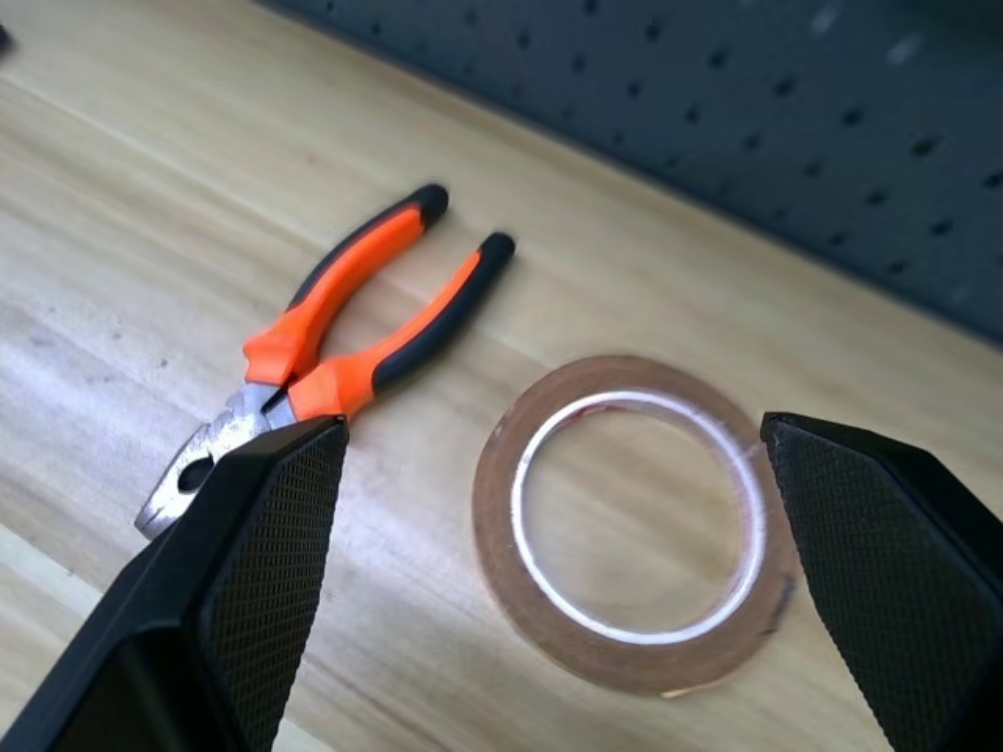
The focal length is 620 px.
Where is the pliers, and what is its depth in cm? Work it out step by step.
Pixel: (290, 384)
Opposite edges: (269, 328), (355, 413)
Span in the image = √((355 − 269)² + (413 − 328)²) = 121 px
Real span ≈ 4.1 cm
Depth = focal length × real span ÷ span in the image = 620 × 4.1 ÷ 121 = 21.0 cm
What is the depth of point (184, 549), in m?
0.063
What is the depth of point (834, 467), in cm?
8.3
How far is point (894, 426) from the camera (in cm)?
22.4
